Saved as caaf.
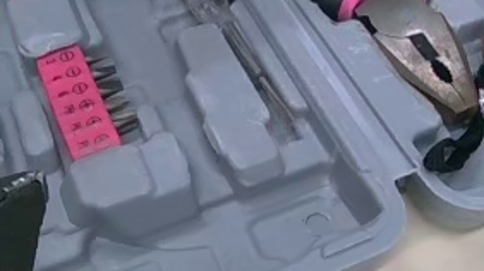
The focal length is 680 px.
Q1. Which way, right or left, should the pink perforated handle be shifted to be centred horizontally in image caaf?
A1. right

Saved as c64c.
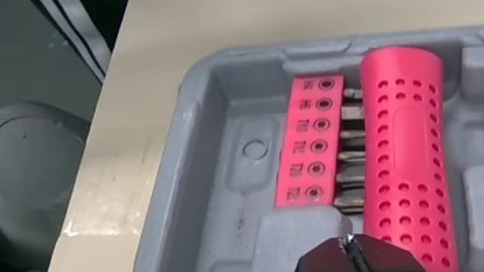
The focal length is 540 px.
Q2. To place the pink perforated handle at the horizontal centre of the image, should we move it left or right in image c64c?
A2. left

